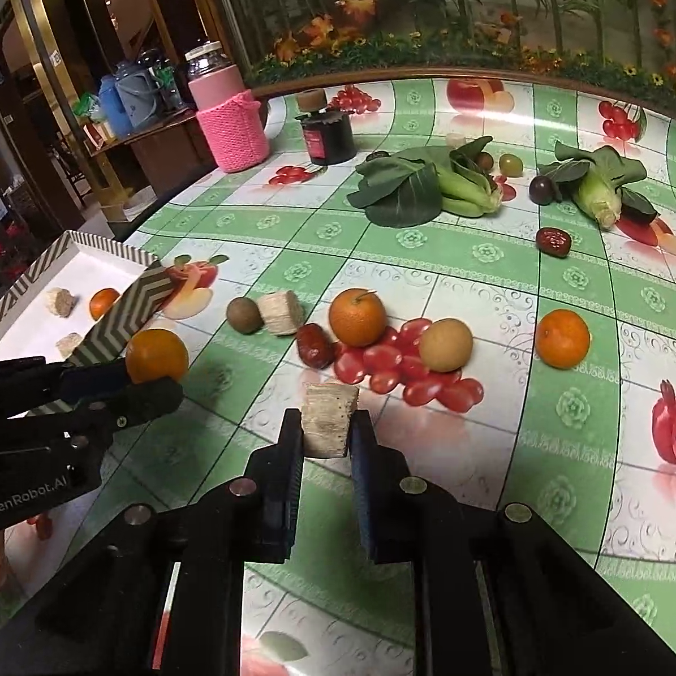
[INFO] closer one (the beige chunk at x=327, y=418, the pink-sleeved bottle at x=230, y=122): beige chunk
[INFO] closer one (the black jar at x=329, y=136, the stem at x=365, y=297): stem
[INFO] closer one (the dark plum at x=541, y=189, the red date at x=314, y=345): red date
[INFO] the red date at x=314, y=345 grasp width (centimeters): 2.0
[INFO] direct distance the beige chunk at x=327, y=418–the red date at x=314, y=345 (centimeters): 7.2
